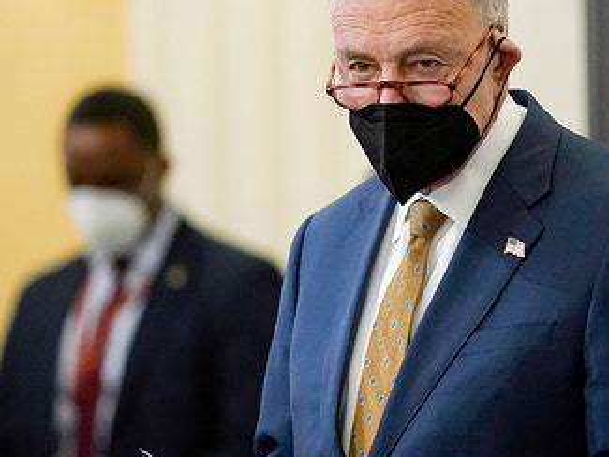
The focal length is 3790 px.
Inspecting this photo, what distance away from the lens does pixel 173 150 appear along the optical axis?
11342 mm

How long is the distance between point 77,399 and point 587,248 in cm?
383

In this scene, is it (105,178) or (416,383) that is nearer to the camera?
(416,383)

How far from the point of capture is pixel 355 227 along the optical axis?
444 cm

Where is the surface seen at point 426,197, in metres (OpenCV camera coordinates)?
(0.14, -0.03, 4.26)

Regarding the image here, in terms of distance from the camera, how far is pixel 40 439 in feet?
26.1

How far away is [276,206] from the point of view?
11.3 m

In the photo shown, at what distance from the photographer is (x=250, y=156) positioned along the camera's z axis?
11268 millimetres

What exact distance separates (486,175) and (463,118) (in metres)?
0.13

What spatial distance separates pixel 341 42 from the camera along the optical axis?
418 cm

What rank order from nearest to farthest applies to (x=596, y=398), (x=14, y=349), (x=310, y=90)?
(x=596, y=398), (x=14, y=349), (x=310, y=90)

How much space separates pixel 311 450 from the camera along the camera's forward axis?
4.23 metres

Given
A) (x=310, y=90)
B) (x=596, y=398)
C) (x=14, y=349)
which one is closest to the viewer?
(x=596, y=398)

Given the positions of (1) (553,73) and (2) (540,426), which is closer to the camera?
(2) (540,426)

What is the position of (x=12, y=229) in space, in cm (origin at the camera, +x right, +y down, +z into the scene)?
(-92, 0, 1191)

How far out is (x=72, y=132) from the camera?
8.58 meters

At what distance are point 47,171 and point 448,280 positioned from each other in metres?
7.87

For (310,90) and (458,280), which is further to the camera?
(310,90)

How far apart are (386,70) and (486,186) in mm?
199

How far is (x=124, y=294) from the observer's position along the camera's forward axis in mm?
7974

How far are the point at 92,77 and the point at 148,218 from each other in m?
3.49

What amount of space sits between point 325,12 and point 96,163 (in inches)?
100

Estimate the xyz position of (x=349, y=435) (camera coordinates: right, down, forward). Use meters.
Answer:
(0.05, 0.23, 4.21)
